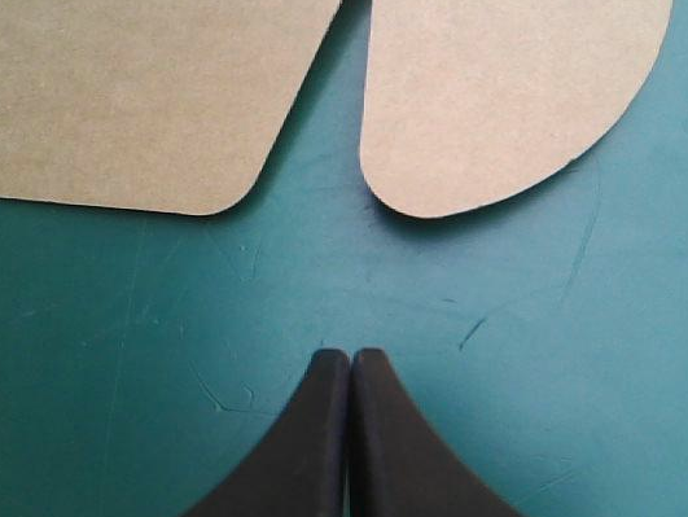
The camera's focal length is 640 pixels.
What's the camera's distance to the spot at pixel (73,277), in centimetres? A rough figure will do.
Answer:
21 cm
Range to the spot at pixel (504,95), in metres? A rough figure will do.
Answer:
0.20 m
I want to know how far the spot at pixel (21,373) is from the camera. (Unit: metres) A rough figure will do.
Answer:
0.21 m
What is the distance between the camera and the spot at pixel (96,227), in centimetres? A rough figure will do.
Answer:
22 cm
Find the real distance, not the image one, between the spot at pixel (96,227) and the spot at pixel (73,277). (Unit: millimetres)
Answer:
18 mm
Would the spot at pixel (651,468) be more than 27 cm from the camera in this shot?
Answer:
no
